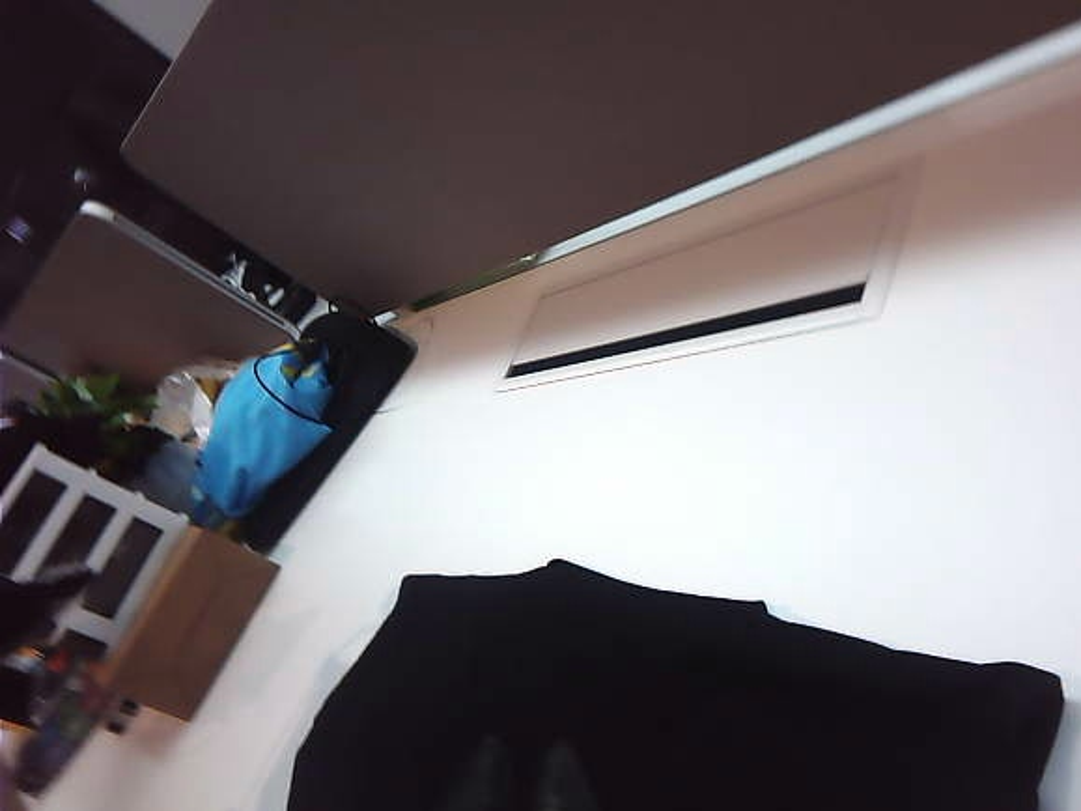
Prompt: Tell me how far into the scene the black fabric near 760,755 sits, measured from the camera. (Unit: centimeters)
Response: 35.5 cm.

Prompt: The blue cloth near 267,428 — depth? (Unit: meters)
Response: 0.946 m.

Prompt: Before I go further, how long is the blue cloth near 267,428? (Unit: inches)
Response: 8.5 in.

